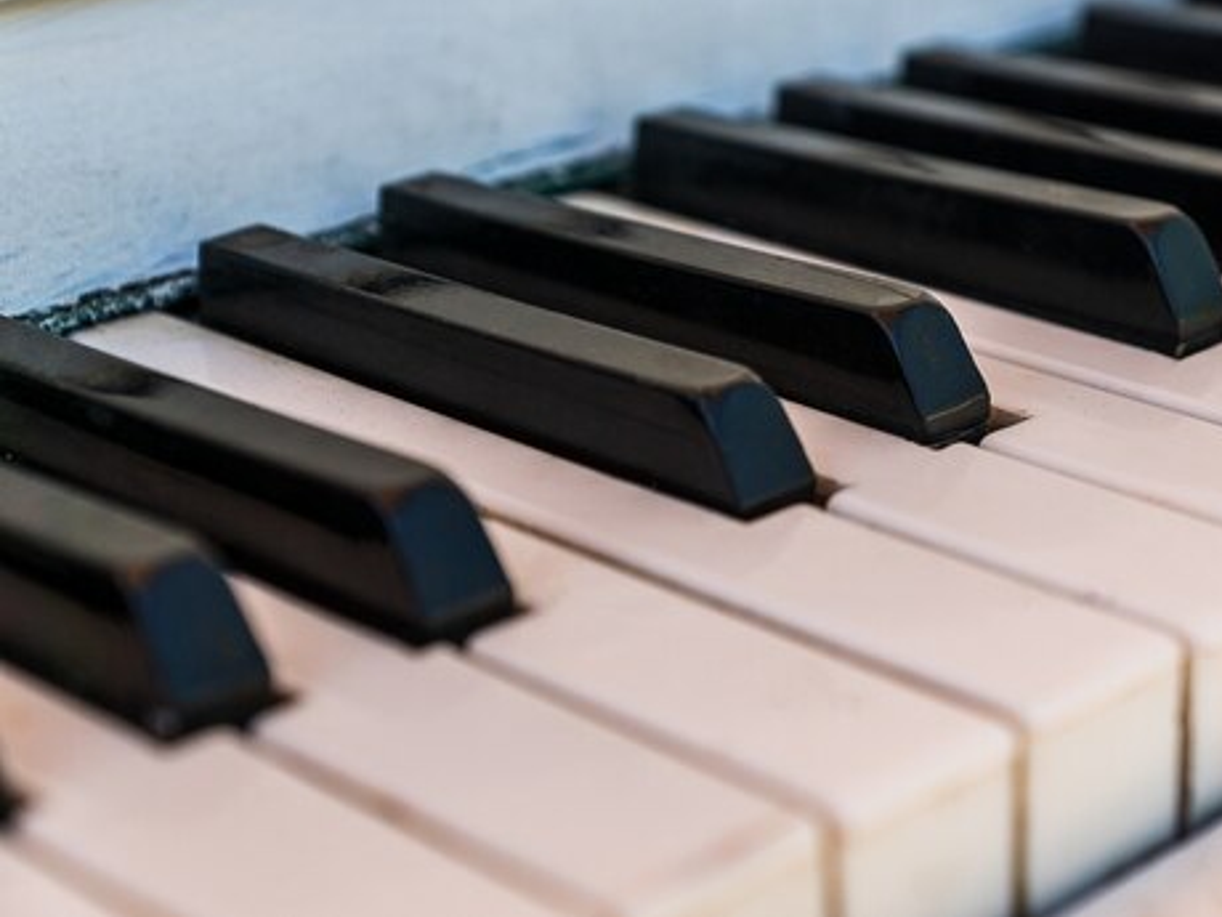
What's the camera depth reading for pixel 1156,591, in cm? Round it. Spell it out.
Forty-two centimetres
For this image, is the black piano key at 514,368 less than 20 centimetres away from the camera?
No
What's the camera depth reading for pixel 925,570, in cm? Round it. Spell it out.
Forty-two centimetres
What is the depth value of pixel 1103,514, in cm? Round it. Spell it out.
Forty-four centimetres
How far is the black piano key at 514,368 to pixel 1103,514, in cm? Round it. Spell it out.
Seven centimetres
